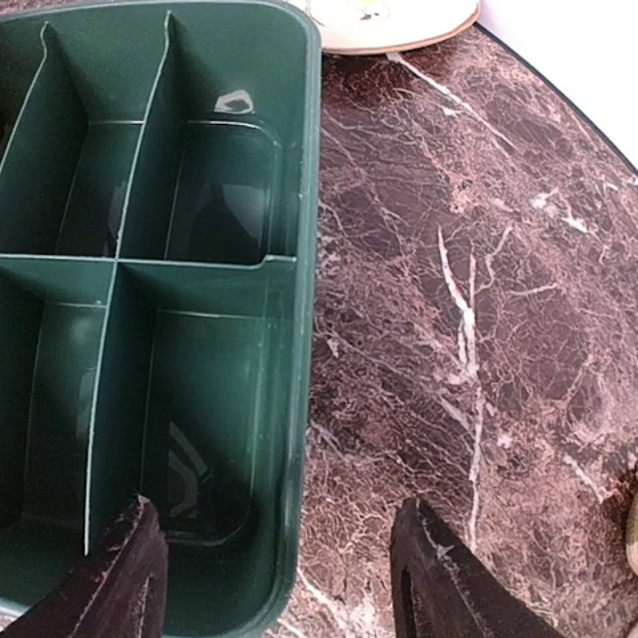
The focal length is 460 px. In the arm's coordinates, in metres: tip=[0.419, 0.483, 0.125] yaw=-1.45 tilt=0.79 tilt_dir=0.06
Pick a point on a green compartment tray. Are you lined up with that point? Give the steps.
Green compartment tray: pixel (89, 298)
Spot straight below the gripper: (273, 538)
Gap right in the picture ≈ -0.081 m
Gap up in the picture ≈ 0.090 m
Picture right, in the arm's axes = (cos(yaw), sin(yaw)) = (cos(-1.45), sin(-1.45)) = (0.121, -0.993)
Picture up, in the arm's axes = (-sin(yaw), cos(yaw)) = (0.993, 0.121)
Move = gap right × picture right + gap up × picture up = -0.081 × (0.121, -0.993) + 0.090 × (0.993, 0.121) = (0.080, 0.091) m
Target = tip + move = (0.419, 0.483) + (0.080, 0.091) = (0.499, 0.574) m
Length of the move = √(0.080² + 0.091²) = 0.121 m
Lined up (within 0.02 m)? 0.121 ≥ 0.02, so no
